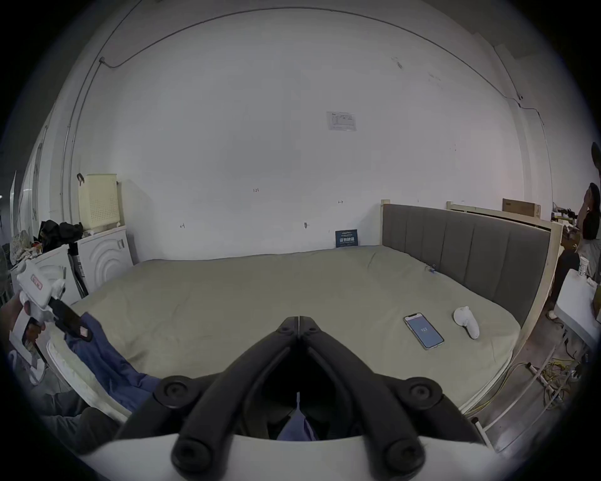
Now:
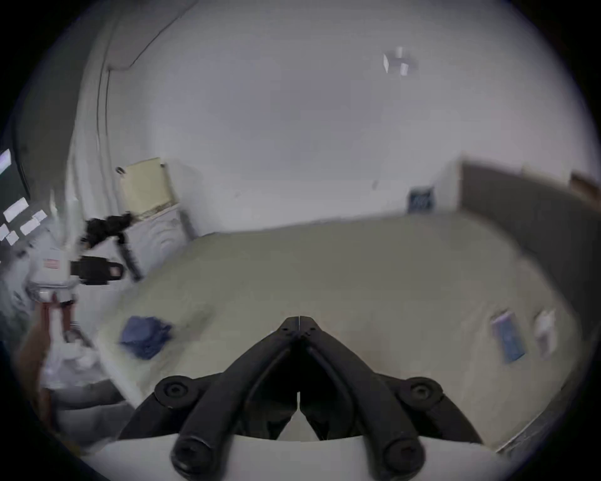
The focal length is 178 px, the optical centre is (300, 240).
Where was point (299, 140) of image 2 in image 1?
[242, 179]
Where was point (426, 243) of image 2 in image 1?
[349, 270]
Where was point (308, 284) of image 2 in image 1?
[242, 304]
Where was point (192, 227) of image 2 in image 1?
[136, 252]
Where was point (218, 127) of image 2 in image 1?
[174, 156]
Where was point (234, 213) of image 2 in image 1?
[178, 241]
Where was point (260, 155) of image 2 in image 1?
[207, 189]
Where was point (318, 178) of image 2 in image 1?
[256, 215]
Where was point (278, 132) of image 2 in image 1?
[226, 170]
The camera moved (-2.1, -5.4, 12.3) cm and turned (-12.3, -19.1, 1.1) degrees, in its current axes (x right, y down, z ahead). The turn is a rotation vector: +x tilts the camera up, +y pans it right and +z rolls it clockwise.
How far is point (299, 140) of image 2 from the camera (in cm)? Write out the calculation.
Match in image 1: (242, 179)
Lens distortion: too large to triangulate
Depth by eye ≈ 101.6 cm
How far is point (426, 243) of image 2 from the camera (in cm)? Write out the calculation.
Match in image 1: (349, 270)
Lens distortion: too large to triangulate
Depth by eye ≈ 76.4 cm
